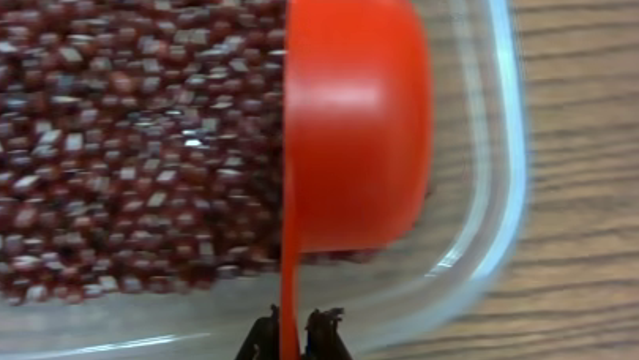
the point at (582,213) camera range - 8.0 in
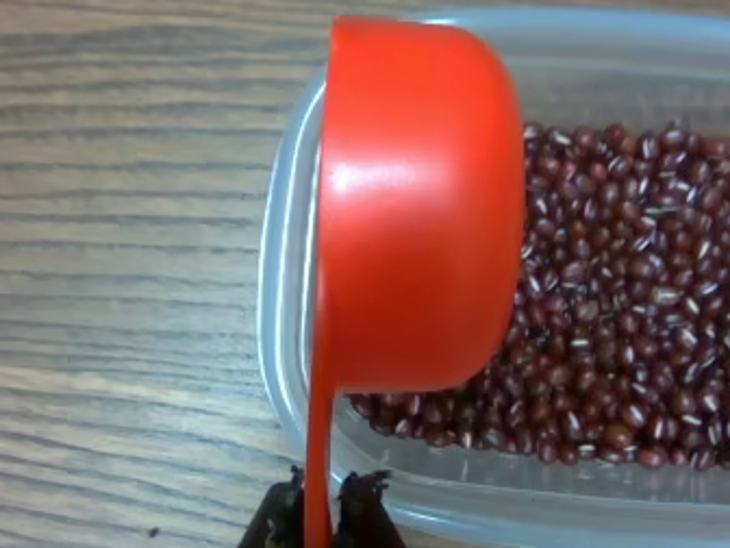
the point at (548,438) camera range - 7.4 in
